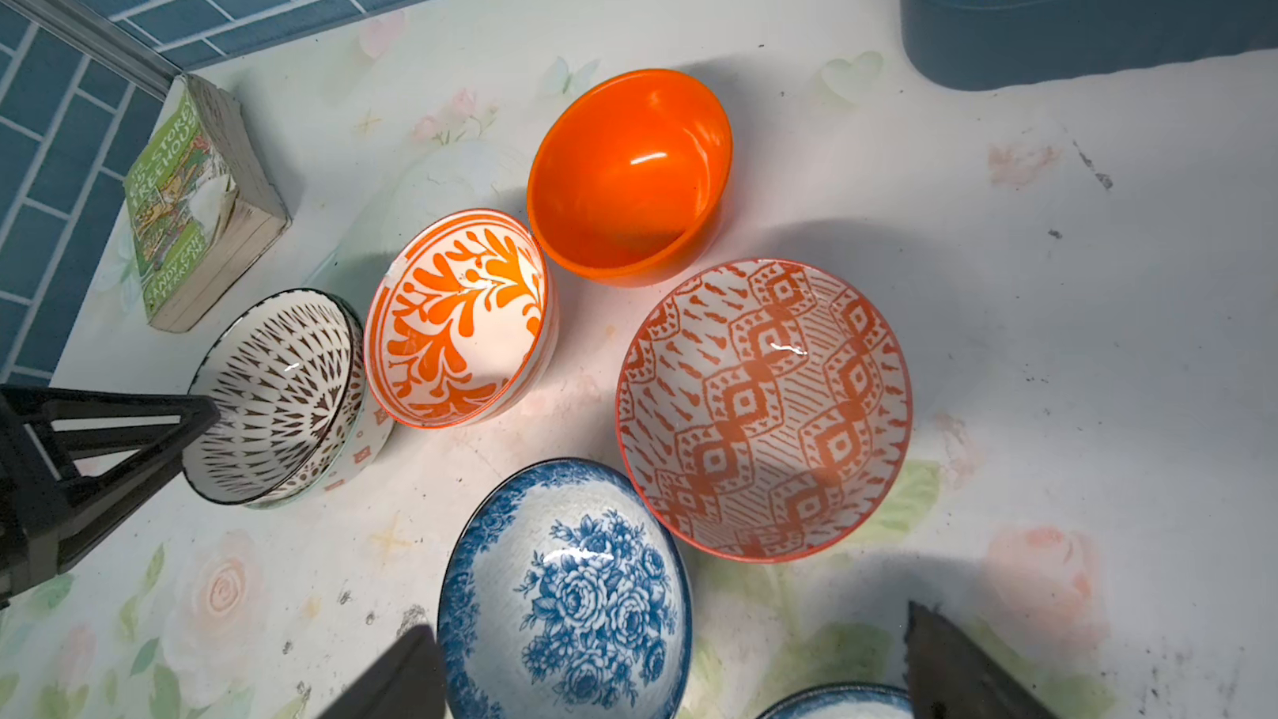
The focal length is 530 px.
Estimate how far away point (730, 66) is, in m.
0.342
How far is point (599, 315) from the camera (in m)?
0.318
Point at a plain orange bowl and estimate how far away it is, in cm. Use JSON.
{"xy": [636, 153], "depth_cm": 31.2}
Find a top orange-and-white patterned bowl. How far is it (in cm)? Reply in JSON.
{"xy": [462, 327], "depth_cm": 32.2}
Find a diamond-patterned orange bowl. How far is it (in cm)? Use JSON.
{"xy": [762, 380], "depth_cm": 26.2}
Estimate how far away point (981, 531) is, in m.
0.224
